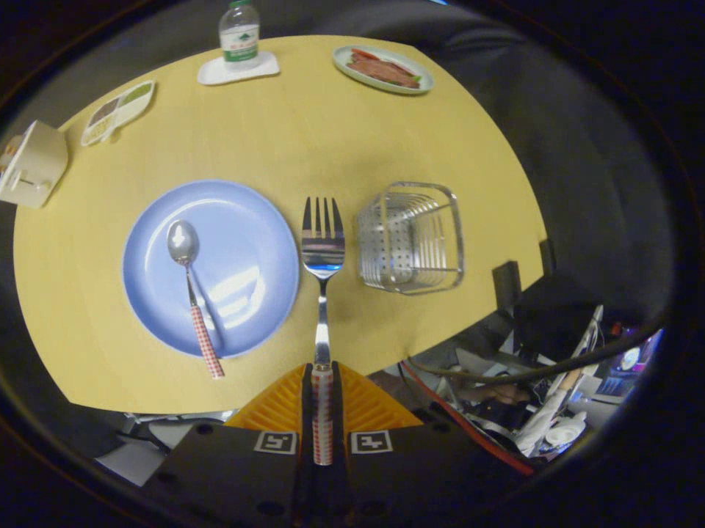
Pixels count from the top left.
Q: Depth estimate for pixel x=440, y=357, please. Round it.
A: The distance from the camera to pixel x=440, y=357 is 120 cm.
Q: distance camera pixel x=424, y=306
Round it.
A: From the lens, pixel x=424, y=306 is about 30 cm away.
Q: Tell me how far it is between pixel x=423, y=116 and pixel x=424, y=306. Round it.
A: Measured in 3D, the distance from pixel x=423, y=116 to pixel x=424, y=306 is 35 cm.
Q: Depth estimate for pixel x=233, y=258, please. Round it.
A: Pixel x=233, y=258 appears at a camera distance of 23 cm.
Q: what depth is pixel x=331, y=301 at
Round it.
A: Pixel x=331, y=301 is at a depth of 27 cm.
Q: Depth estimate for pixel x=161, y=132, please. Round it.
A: Relative to the camera, pixel x=161, y=132 sits at a depth of 21 cm.
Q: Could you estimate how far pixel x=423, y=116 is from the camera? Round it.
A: Pixel x=423, y=116 is at a depth of 33 cm.
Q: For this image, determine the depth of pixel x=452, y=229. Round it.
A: Along the camera's viewing axis, pixel x=452, y=229 is 32 cm out.
